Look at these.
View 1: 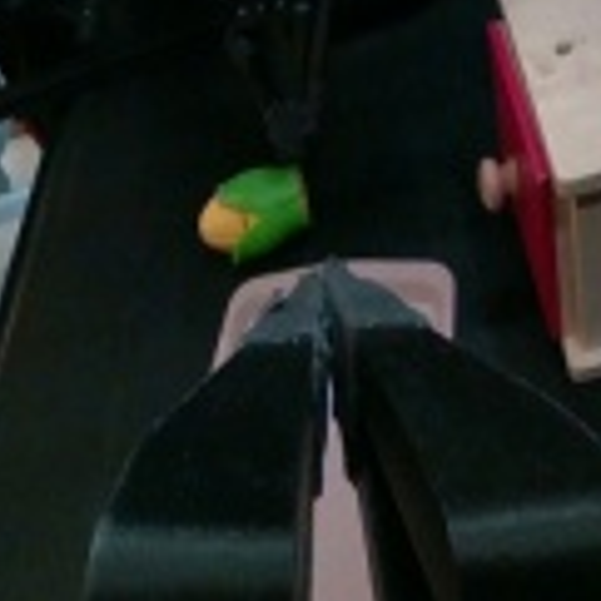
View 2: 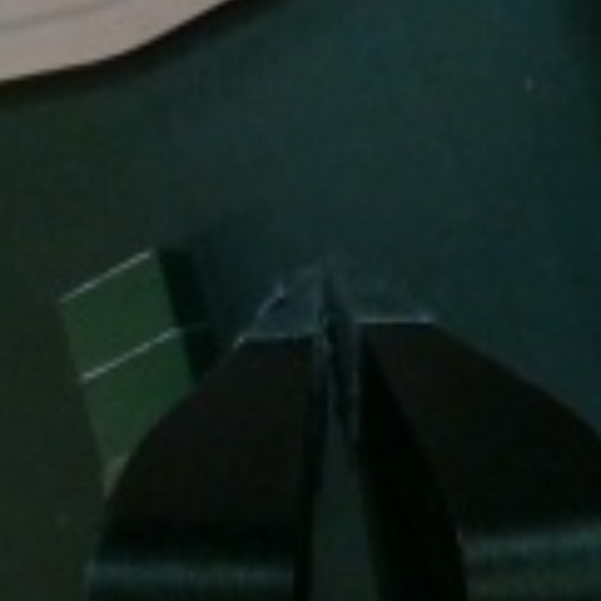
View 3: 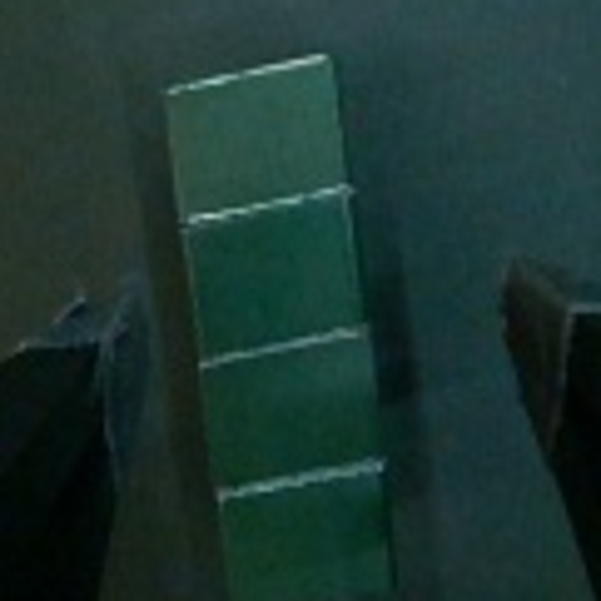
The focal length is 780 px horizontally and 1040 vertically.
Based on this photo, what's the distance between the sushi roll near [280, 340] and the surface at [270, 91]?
The Euclidean distance from the sushi roll near [280, 340] to the surface at [270, 91] measures 0.039 m.
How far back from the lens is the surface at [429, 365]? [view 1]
The camera sees the surface at [429, 365] at a depth of 0.104 m.
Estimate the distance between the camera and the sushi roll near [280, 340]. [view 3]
Relative to the camera, the sushi roll near [280, 340] sits at a depth of 0.166 m.
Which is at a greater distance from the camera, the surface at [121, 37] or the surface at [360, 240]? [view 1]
Of the surface at [121, 37] and the surface at [360, 240], the one farther from the camera is the surface at [121, 37].
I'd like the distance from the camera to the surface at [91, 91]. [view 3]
The distance from the camera to the surface at [91, 91] is 0.199 m.
